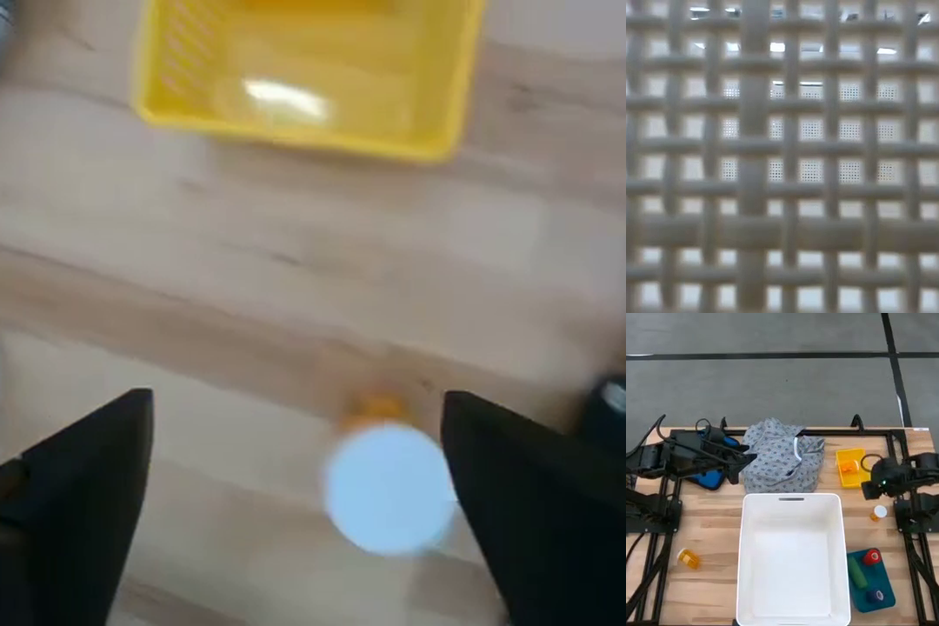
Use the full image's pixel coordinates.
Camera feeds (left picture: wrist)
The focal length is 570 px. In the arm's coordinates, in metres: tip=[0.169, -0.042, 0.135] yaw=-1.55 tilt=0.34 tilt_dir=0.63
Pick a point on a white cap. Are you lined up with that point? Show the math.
White cap: pixel (388, 487)
Where the gripper would land: (336, 331)
Offset right in the image ≈ 0.022 m
Offset up in the image ≈ -0.046 m
Image right, in the arm's axes = (cos(yaw), sin(yaw)) = (cos(-1.55), sin(-1.55)) = (0.021, -1.000)
Image up, in the arm's axes = (-sin(yaw), cos(yaw)) = (1.000, 0.021)
Move = offset right · image right + offset up · image up = 0.022 · (0.021, -1.000) + (-0.046) · (1.000, 0.021) = (-0.046, -0.023) m
Goal = tip + move = (0.169, -0.042) + (-0.046, -0.023) = (0.123, -0.065) m
Length of the move = √((-0.046)² + (-0.023)²) = 0.051 m
Lined up (within 0.02 m)? 0.051 ≥ 0.02, so no
